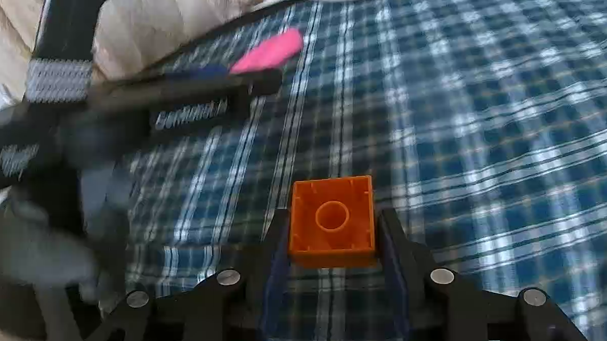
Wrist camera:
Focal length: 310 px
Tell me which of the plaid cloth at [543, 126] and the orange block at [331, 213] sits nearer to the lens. The orange block sits closer.
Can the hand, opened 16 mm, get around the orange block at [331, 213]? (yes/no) no
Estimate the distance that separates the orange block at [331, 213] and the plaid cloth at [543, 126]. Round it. Straight line: 5 in.
